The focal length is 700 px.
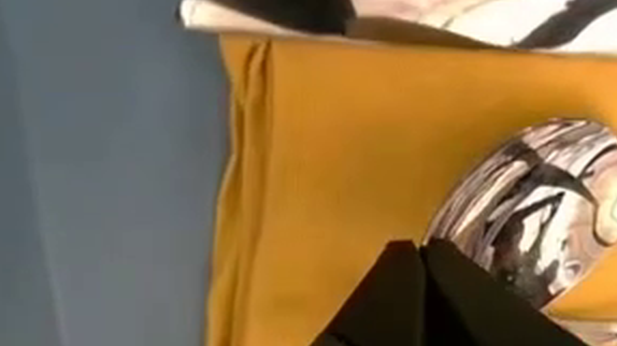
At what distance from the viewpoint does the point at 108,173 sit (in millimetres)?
104

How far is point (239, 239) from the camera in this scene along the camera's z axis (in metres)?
0.112

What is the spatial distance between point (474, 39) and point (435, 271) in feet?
0.111

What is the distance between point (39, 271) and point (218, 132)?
0.035 metres

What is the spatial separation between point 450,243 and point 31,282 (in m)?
0.064

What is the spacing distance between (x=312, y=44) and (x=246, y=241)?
1.33 inches

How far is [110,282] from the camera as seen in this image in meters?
0.115

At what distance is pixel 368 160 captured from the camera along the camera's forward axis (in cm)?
11.0

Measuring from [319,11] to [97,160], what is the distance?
0.039 meters

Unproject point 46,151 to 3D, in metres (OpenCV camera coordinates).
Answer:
(-0.036, -0.003, 0.099)

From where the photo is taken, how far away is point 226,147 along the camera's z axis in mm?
106

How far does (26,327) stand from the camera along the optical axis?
4.49 inches

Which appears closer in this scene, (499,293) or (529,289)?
(499,293)

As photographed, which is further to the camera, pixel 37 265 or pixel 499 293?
pixel 37 265

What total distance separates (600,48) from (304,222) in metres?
0.055

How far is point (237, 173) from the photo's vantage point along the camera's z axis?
0.351 feet

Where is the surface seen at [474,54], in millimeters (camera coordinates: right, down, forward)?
(25, -18, 105)

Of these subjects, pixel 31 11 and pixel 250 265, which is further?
pixel 250 265

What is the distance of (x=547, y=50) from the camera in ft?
0.344

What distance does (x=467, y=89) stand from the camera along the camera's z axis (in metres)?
0.108

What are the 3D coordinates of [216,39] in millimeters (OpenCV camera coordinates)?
(-13, -18, 96)
